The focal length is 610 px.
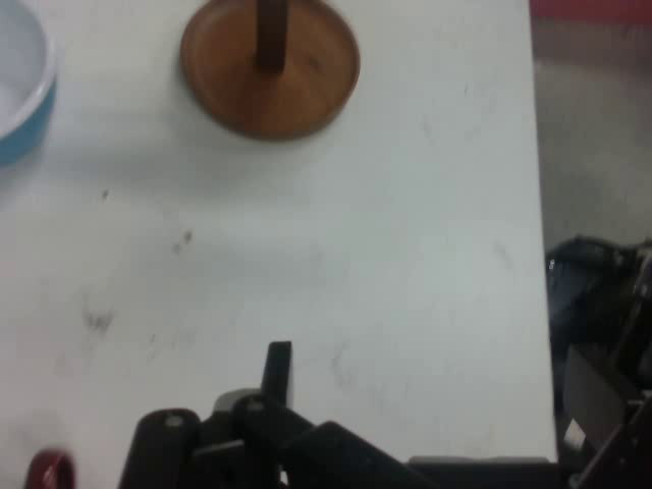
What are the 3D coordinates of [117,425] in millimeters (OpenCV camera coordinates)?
(-137, 119, 408)

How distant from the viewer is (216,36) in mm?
510

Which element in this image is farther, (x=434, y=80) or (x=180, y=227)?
(x=434, y=80)

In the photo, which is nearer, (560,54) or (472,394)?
(472,394)

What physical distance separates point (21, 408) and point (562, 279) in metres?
0.783

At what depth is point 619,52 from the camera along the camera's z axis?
1.281 meters

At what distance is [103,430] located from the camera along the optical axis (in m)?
0.406

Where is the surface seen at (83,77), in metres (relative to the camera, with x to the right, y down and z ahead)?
(-0.193, -0.132, 0.494)

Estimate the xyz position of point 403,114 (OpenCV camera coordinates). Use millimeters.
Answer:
(64, -108, 515)

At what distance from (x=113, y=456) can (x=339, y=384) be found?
6.09 inches

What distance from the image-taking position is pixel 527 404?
0.443 m

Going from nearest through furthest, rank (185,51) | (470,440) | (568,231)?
1. (470,440)
2. (185,51)
3. (568,231)

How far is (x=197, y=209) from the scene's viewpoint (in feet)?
1.525

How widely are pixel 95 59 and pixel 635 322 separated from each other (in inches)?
29.09

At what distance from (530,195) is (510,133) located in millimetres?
57

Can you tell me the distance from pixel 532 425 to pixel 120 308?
0.301 metres

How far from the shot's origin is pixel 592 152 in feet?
3.953

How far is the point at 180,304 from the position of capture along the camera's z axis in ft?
1.440

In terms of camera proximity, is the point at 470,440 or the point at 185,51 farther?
the point at 185,51

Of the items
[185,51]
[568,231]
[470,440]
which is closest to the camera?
[470,440]

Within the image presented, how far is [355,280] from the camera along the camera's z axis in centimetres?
46.0

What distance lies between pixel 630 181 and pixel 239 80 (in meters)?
0.955

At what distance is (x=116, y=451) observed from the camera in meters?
0.402
